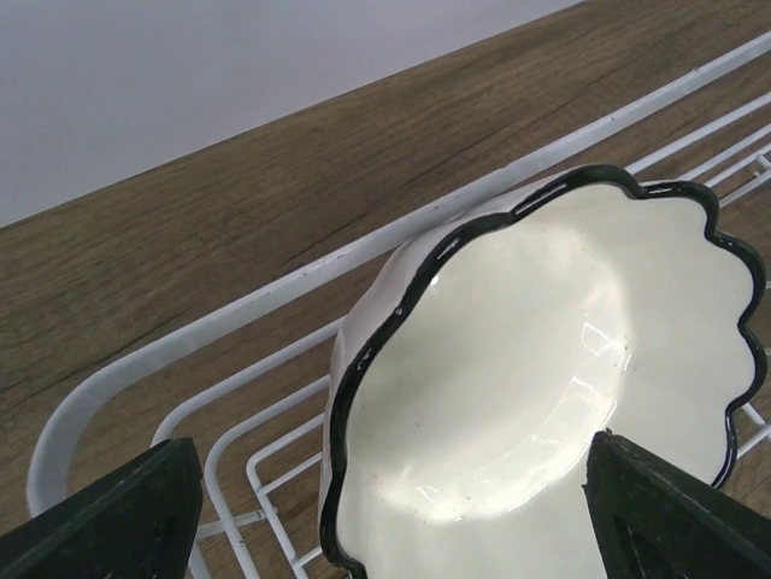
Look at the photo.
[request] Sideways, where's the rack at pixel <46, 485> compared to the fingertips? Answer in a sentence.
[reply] To be in line with the rack at pixel <46, 485>, the fingertips should slide 6.6 centimetres to the left.
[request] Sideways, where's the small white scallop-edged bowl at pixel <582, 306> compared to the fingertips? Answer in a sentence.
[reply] To be in line with the small white scallop-edged bowl at pixel <582, 306>, the fingertips should slide 6.0 centimetres to the right.
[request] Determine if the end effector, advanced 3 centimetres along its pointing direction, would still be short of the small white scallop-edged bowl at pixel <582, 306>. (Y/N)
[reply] Y
